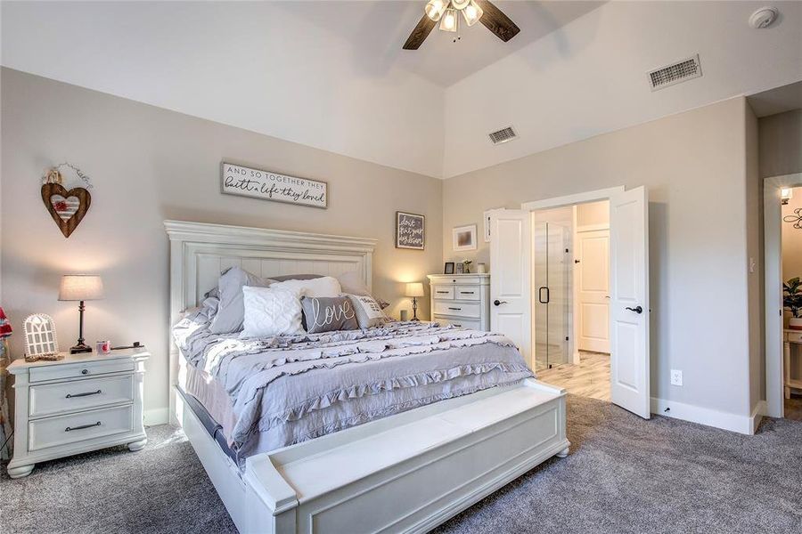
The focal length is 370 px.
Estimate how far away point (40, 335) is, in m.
2.419
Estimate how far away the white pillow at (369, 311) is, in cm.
316.2
